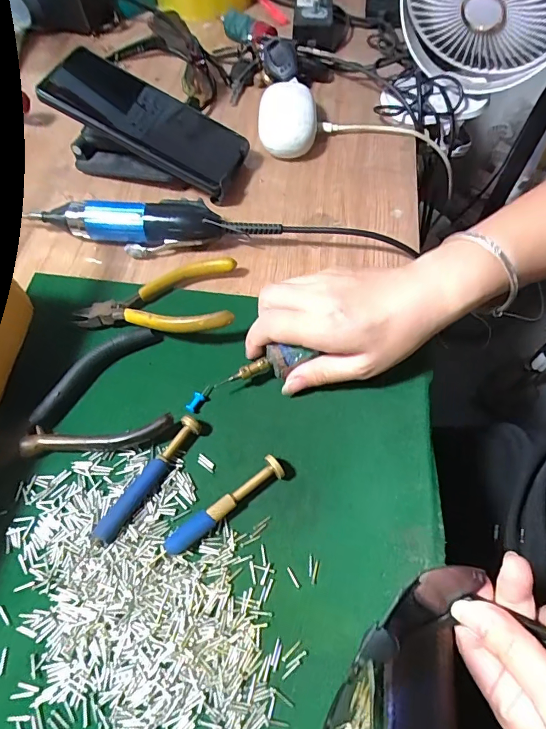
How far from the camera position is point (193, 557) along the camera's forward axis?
0.815ft

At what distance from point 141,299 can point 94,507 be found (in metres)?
0.152

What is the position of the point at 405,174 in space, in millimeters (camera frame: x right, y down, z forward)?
(124, -178, 409)

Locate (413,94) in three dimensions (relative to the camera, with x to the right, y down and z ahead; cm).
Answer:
(14.4, -27.5, 44.7)

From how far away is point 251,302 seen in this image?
0.343 metres

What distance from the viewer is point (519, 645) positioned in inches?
7.85

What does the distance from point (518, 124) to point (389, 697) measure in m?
1.411

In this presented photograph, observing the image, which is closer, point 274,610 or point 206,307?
point 274,610

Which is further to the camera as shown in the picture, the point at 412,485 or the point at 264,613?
the point at 412,485

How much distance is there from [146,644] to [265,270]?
0.263 meters

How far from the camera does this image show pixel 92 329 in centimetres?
32.7

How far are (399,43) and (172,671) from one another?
2.095ft

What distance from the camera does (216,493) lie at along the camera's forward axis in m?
0.266

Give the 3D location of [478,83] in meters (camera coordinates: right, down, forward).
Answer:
(0.213, -0.292, 0.454)

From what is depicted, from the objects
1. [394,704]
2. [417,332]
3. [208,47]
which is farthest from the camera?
[208,47]

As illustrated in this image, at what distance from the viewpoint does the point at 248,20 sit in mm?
524

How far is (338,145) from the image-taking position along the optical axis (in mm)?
436

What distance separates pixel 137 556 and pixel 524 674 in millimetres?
198

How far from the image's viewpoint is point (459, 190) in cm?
136.3

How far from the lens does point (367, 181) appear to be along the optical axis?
40.9cm

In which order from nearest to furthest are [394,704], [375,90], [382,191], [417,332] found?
[394,704], [417,332], [382,191], [375,90]

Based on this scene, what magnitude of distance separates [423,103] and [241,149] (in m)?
0.203

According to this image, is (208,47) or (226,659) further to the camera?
(208,47)
